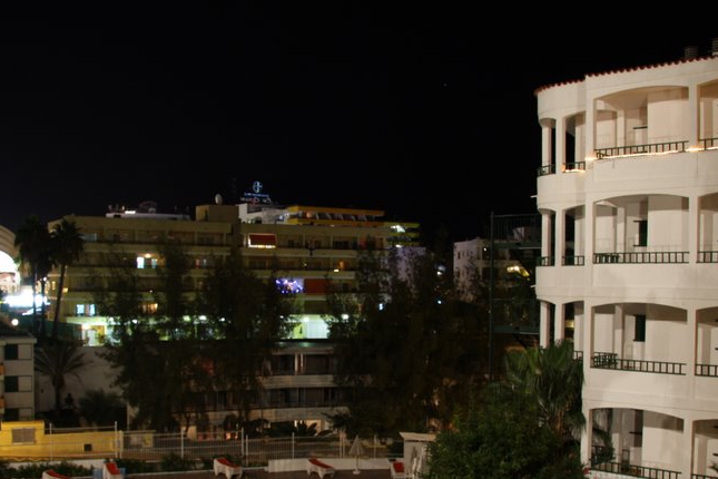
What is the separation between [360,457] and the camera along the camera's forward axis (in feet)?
102

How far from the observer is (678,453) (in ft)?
74.8

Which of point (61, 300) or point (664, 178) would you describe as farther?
point (61, 300)

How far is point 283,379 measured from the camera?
50077 millimetres

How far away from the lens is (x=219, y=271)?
135ft

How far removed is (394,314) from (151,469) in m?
11.8

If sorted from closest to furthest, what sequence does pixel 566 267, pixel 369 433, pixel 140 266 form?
1. pixel 566 267
2. pixel 369 433
3. pixel 140 266

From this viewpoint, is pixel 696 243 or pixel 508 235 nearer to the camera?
pixel 696 243

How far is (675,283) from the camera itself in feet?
71.6

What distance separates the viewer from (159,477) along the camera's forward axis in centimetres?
2953

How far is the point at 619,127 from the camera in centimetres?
2519

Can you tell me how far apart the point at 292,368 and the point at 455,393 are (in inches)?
619

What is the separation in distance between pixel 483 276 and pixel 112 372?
73.7 ft

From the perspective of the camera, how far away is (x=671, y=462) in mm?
22961

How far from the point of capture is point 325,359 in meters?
50.8

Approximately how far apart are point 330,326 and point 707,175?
2136 centimetres

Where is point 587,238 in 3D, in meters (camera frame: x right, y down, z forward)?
(6.11, 0.00, 23.78)

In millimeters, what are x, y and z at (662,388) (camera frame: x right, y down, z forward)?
(7462, 3654, 21616)

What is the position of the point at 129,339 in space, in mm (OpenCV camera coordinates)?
(-10194, 4436, 39065)

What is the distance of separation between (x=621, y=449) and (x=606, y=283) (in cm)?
509

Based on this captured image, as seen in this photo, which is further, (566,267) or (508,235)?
(508,235)

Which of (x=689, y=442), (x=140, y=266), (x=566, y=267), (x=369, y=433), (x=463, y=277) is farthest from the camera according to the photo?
(x=140, y=266)

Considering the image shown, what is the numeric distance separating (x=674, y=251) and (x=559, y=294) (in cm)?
350
